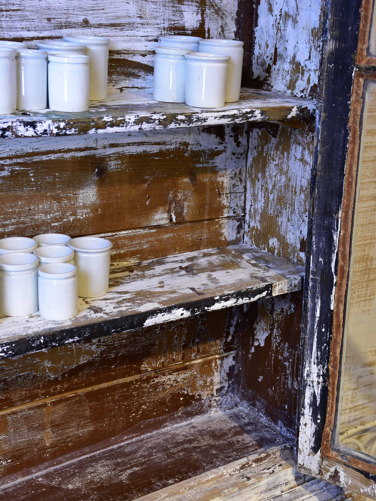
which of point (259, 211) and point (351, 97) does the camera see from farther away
It would be point (259, 211).
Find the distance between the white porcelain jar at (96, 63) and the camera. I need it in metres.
It's about 1.56 meters away.
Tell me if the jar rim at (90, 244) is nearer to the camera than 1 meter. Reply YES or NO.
NO
